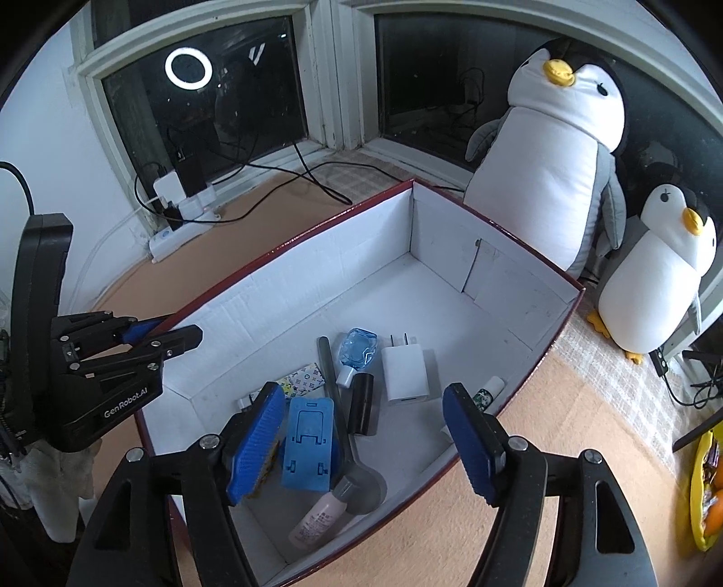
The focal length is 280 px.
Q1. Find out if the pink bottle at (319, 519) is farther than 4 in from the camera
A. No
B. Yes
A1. B. Yes

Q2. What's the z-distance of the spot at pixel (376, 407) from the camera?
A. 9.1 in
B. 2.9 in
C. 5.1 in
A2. A. 9.1 in

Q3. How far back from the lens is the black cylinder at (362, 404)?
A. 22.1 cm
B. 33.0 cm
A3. A. 22.1 cm

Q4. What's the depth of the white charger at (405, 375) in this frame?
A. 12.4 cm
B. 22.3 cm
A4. B. 22.3 cm

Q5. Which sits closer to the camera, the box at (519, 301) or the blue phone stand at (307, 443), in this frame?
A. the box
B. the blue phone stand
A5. B. the blue phone stand

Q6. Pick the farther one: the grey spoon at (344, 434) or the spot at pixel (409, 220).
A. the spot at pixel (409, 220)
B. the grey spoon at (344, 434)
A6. A. the spot at pixel (409, 220)

